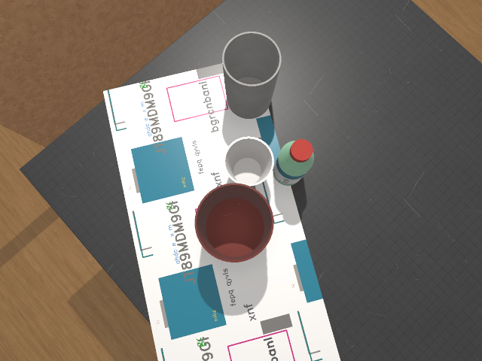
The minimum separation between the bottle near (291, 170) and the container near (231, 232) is 6 centimeters.
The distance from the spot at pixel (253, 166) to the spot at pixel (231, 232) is 12 centimeters.
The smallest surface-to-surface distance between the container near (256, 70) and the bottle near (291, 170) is 8 centimeters.
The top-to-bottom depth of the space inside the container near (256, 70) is 14 centimeters.
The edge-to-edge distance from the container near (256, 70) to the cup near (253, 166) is 6 centimeters.
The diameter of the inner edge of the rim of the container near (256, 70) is 8 centimeters.
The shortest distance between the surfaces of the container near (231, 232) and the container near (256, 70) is 14 centimeters.
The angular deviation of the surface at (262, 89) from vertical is 0°.
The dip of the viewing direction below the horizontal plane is 80°.
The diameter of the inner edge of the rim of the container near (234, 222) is 10 centimeters.
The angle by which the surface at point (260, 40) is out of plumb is 0°.
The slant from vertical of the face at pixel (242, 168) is 90°.
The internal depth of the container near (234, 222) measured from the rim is 13 centimeters.
